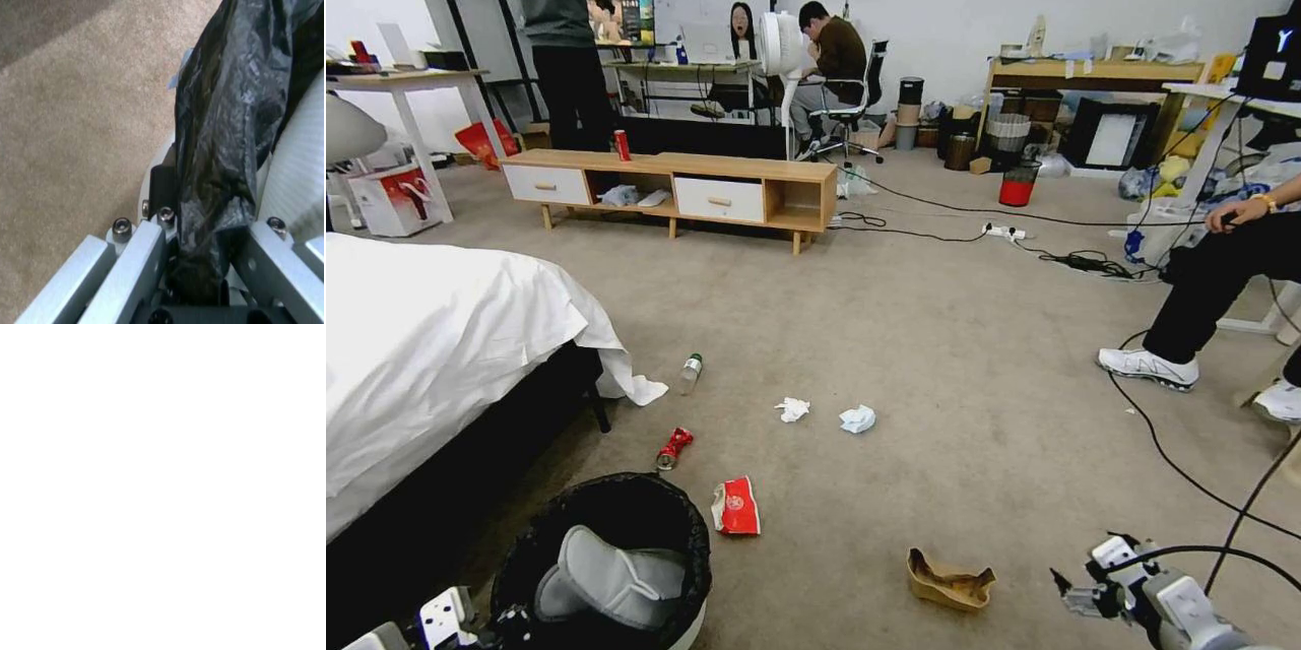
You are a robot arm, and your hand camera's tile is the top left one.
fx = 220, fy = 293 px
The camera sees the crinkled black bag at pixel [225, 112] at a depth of 81 millimetres.
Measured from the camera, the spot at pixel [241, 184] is 78 millimetres away.
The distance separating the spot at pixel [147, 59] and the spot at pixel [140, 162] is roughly 205 millimetres.
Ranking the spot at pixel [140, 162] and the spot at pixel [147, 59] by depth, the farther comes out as the spot at pixel [147, 59].
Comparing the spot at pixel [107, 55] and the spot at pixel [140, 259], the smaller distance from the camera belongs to the spot at pixel [140, 259].
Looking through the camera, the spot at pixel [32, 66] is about 428 millimetres away.
